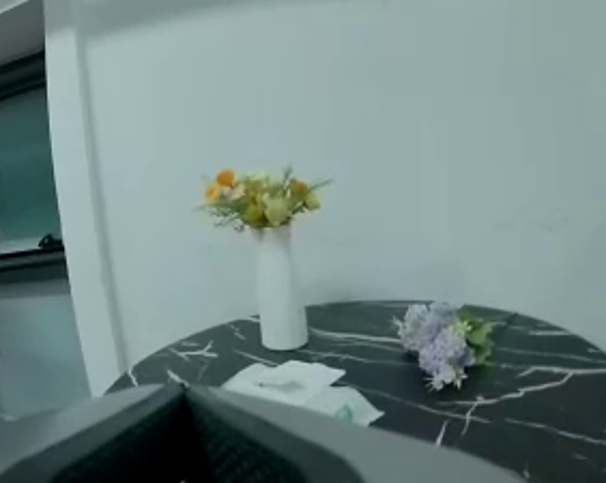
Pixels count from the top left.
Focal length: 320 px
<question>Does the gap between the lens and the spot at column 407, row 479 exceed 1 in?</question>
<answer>Yes</answer>
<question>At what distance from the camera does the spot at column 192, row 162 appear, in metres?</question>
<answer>That's 0.83 m.</answer>
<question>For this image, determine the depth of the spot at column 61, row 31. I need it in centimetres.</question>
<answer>Roughly 68 cm from the viewpoint.</answer>
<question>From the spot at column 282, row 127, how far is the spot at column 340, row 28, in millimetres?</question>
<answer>Roughly 359 mm in a straight line.</answer>
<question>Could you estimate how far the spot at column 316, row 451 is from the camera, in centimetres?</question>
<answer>It's 7 cm away.</answer>
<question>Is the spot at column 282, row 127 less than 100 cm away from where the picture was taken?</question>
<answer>Yes</answer>
